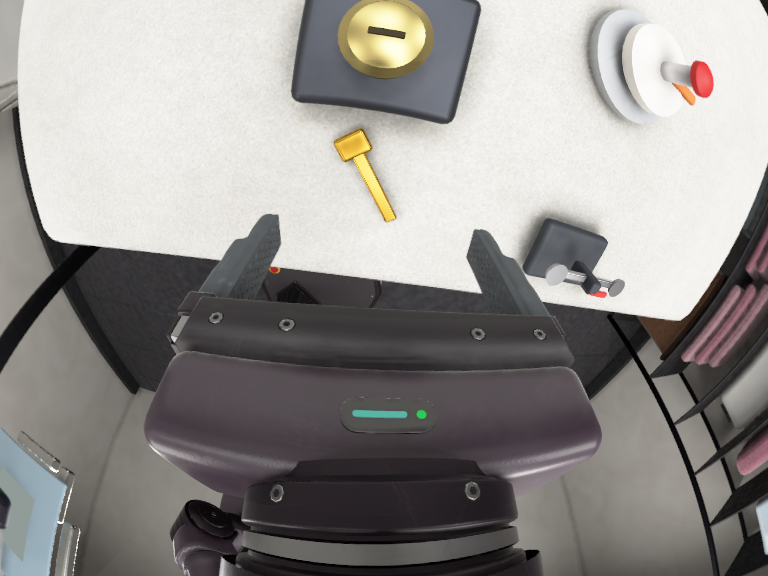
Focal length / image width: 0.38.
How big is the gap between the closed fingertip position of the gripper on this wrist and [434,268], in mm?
258

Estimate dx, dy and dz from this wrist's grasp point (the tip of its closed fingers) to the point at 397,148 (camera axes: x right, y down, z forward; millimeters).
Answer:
(20, -127, 140)

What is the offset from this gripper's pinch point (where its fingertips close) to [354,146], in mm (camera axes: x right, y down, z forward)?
(-28, -124, 128)

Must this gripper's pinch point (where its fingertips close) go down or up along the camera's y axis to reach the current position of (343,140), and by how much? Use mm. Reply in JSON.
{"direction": "up", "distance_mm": 130}

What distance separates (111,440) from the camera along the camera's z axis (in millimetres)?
1750

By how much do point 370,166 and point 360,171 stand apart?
0.50 inches

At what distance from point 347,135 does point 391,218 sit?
11.4 cm

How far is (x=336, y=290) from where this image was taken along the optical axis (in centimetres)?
119.1

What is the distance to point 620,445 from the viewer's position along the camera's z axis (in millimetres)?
1817

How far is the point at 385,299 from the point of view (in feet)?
5.167

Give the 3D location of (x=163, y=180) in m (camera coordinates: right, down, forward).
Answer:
(-0.303, -0.148, 0.299)

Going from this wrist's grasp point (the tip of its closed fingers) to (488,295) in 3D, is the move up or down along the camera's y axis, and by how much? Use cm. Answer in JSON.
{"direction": "down", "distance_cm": 3.4}

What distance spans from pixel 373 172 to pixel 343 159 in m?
0.037

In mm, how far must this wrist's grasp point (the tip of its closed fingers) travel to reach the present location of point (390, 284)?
1350

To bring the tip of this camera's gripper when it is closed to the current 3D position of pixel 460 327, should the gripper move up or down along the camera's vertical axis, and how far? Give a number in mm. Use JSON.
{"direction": "down", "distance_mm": 41}

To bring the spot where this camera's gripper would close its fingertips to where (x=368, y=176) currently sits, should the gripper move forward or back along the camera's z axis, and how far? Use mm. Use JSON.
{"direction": "forward", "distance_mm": 152}

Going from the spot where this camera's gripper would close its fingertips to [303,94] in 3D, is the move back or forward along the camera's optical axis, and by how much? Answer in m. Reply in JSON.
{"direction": "forward", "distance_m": 0.055}

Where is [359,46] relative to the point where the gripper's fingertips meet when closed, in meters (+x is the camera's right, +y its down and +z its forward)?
(-0.014, -0.152, 0.004)

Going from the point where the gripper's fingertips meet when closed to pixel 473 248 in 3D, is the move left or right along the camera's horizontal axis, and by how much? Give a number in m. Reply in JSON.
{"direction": "right", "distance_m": 0.055}

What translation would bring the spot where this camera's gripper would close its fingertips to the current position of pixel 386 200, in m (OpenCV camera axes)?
(0.007, -0.073, 0.172)
